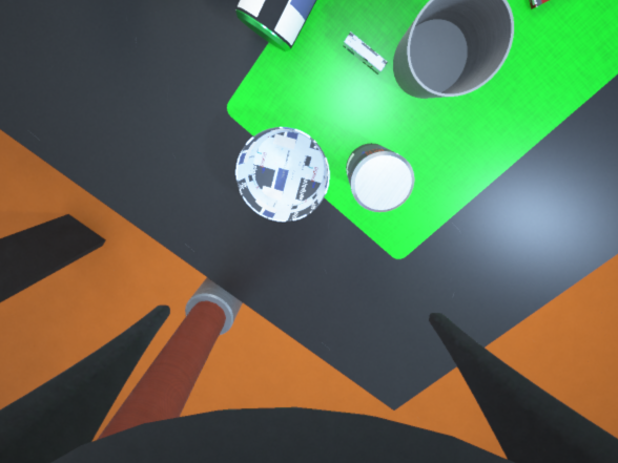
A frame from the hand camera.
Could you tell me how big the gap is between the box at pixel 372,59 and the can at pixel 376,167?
approx. 8.5cm

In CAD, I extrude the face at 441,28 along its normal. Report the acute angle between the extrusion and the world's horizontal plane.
approx. 90°

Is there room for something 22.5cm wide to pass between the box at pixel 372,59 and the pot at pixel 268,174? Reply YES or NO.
NO

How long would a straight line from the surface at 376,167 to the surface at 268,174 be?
approx. 18.4cm

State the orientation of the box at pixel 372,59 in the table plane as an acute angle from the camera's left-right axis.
approx. 36°

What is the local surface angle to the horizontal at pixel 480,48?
approx. 88°

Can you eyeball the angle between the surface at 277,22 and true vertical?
approx. 59°

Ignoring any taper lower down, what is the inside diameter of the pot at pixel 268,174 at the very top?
approx. 11.8cm

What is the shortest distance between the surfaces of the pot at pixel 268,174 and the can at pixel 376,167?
approx. 2.3cm

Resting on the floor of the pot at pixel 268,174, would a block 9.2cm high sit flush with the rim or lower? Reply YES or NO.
NO

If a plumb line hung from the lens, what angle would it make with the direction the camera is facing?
approx. 21°

